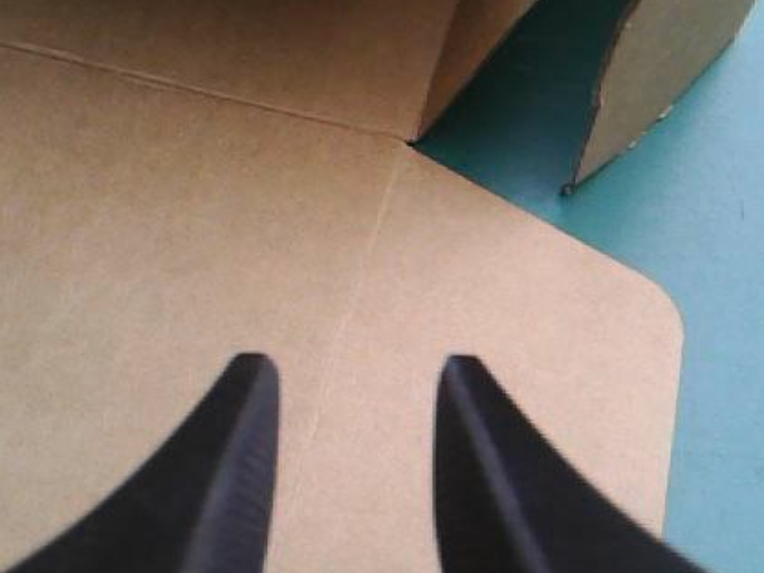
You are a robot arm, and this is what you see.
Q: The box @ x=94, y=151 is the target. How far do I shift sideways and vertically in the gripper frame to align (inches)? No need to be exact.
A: 3 to the left, 1 down
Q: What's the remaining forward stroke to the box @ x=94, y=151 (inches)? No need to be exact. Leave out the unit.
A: 7
